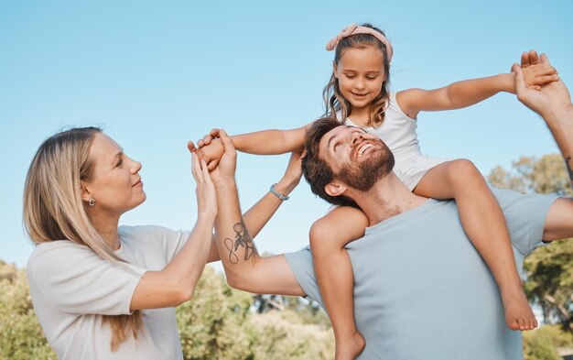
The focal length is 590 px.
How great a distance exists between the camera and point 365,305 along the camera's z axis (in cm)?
273

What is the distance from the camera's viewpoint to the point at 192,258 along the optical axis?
247cm

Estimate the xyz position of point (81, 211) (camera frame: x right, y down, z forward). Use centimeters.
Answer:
(-91, 14, 261)

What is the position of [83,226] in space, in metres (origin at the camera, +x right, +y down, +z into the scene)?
(-0.90, 0.21, 2.61)

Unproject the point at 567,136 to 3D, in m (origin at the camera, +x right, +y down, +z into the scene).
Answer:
(1.23, -0.19, 2.57)

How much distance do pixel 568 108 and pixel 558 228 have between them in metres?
0.55

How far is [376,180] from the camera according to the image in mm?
2857

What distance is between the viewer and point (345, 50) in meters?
3.79

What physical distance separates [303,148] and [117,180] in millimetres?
1112

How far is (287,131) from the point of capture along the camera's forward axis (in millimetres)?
3371

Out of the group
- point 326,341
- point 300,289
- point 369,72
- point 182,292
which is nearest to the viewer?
point 182,292

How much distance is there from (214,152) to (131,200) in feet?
1.49

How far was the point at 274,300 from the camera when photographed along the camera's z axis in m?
32.9

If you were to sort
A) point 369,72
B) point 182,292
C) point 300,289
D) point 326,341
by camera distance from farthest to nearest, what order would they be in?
point 326,341
point 369,72
point 300,289
point 182,292

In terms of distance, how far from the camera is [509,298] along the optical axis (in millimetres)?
2467

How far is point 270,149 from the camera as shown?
10.6 ft

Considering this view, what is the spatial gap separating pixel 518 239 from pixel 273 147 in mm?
1340

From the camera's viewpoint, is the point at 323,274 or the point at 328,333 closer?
the point at 323,274

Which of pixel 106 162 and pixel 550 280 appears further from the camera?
pixel 550 280

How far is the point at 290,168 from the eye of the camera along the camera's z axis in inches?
136

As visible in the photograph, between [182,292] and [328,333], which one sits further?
[328,333]

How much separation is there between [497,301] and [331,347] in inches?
697

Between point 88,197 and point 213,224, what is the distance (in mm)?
593
